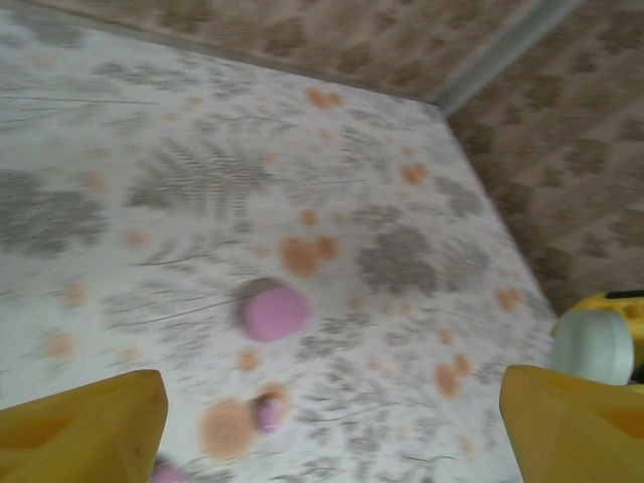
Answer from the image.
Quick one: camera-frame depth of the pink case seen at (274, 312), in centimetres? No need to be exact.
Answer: 33 centimetres
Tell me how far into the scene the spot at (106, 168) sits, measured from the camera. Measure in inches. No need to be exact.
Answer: 13 inches
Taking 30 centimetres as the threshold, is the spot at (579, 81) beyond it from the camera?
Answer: yes
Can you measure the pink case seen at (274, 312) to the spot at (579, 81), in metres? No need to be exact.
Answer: 0.67 metres
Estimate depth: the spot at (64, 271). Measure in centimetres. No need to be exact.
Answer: 27 centimetres
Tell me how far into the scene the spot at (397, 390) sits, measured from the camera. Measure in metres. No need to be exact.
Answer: 0.39 metres
